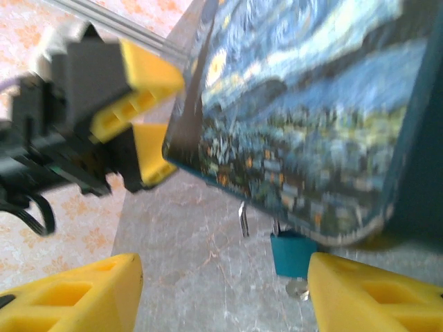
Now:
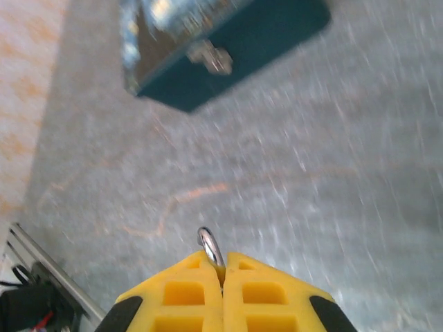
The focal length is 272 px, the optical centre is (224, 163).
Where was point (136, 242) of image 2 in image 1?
out of view
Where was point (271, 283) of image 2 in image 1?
on the gripper
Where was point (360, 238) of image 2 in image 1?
out of view
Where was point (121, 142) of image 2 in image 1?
[176, 260]
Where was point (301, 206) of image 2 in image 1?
out of view
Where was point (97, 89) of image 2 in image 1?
[161, 188]
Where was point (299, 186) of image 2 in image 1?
out of view
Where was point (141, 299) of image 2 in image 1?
on the gripper
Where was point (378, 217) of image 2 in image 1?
out of view
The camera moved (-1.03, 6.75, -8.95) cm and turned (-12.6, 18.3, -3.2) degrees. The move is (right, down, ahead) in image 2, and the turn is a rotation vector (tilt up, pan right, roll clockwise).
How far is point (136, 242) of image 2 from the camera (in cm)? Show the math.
Match in image 1: out of view, so can't triangulate
Estimated depth ≈ 32.2 cm
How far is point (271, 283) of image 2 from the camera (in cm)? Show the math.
Match in image 1: it moves with the camera, so can't triangulate
Estimated depth ≈ 7.1 cm
